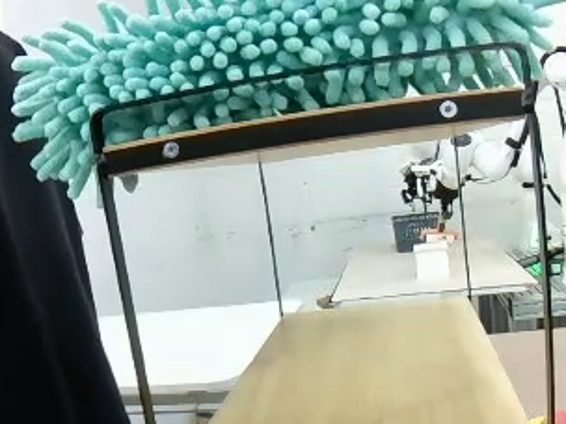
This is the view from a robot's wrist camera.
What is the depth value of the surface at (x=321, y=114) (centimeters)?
Somewhere near 30.1 centimeters.

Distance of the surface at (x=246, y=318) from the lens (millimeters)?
Roughly 1452 millimeters.

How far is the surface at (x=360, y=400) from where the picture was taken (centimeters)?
It's roughly 41.5 centimeters from the lens.

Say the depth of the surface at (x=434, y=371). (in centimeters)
Estimated at 45.6 centimeters.

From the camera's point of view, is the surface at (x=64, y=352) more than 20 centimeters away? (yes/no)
yes

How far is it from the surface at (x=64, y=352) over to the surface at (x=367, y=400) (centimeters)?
~26.6 centimeters

